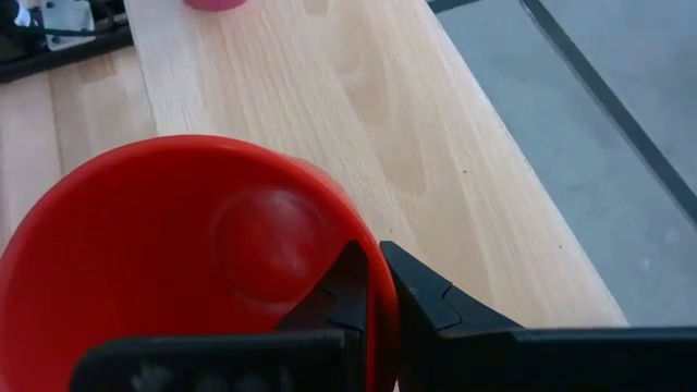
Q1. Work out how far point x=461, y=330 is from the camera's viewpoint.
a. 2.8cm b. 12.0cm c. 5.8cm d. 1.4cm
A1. c.

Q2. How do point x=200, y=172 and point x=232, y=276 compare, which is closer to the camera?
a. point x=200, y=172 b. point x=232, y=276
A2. a.

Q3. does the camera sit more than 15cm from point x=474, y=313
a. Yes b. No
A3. b.

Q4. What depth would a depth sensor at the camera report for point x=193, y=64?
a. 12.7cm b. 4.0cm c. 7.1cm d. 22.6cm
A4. d.

